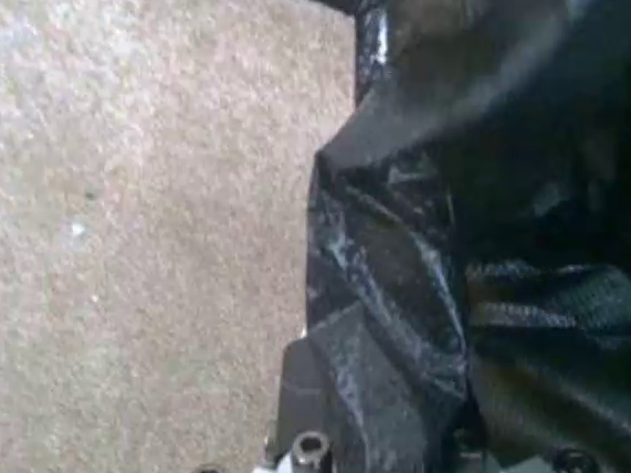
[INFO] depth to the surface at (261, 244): 43 cm
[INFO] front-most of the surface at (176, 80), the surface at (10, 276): the surface at (10, 276)
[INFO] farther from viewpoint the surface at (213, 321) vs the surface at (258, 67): the surface at (258, 67)
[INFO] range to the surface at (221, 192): 43 cm
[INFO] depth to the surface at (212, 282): 40 cm
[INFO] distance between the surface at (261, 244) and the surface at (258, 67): 12 cm
